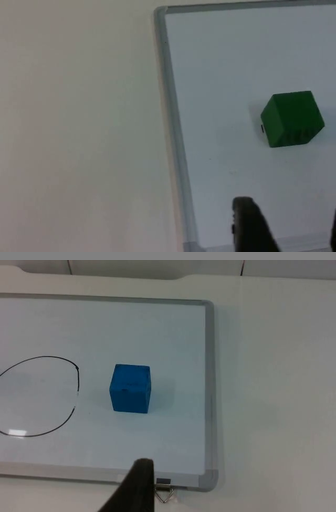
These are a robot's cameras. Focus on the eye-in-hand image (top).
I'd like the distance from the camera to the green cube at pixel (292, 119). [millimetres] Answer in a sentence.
The z-distance from the camera to the green cube at pixel (292, 119) is 368 mm.
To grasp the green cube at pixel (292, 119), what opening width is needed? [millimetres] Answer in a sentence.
The green cube at pixel (292, 119) measures 70 mm across.
